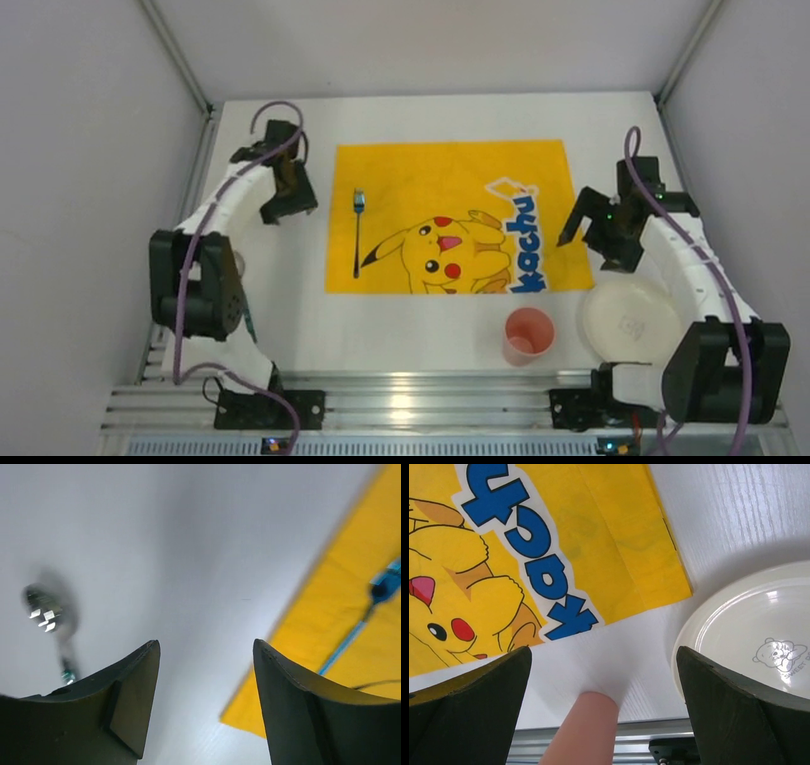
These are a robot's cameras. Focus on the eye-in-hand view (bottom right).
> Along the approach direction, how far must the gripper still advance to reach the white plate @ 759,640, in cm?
approx. 4 cm
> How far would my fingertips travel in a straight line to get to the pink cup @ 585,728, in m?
approx. 0.17 m
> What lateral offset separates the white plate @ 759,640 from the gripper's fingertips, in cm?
right by 14 cm
